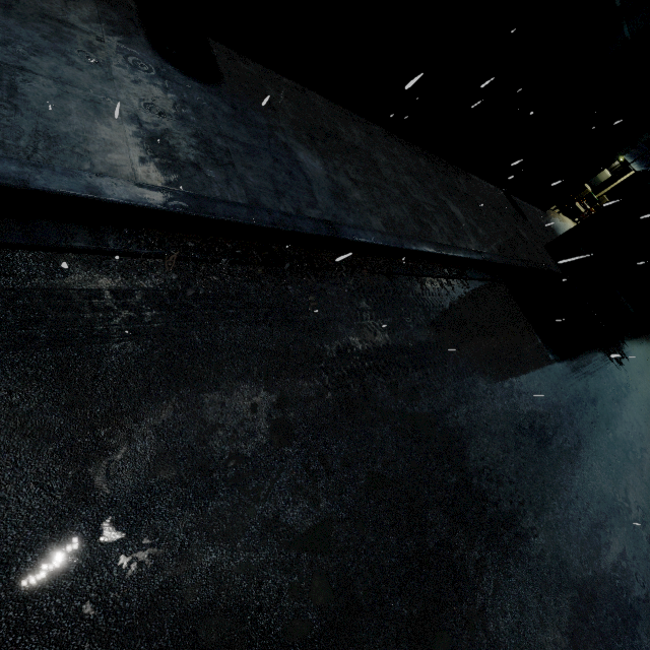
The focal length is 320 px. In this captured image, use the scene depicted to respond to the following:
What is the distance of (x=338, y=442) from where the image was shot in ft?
11.1

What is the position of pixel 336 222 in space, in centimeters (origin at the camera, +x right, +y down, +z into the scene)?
(18, -156, 496)

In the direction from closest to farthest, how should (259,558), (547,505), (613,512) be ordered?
(259,558) → (547,505) → (613,512)

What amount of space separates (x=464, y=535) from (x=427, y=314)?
3276mm

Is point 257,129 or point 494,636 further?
point 257,129

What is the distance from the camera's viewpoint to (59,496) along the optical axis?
204 centimetres

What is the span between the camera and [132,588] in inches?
79.4

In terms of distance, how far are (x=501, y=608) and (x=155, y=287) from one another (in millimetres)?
4883

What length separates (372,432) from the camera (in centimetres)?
370

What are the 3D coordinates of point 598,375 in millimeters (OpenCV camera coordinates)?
(7961, 1462, 9453)

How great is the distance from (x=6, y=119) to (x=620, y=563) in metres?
9.61

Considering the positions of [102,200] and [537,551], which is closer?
[102,200]

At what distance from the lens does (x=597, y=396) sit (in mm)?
8492

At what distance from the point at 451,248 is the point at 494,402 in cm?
342

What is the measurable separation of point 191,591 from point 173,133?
455 centimetres

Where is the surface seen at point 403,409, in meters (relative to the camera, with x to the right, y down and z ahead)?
(1.01, 1.09, 4.16)

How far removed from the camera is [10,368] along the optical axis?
221cm

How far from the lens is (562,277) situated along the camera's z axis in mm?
10797

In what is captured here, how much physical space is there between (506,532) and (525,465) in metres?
1.36

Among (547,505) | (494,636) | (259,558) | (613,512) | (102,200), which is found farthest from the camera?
(613,512)

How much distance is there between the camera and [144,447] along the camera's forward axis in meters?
2.41

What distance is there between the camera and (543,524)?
15.1 ft
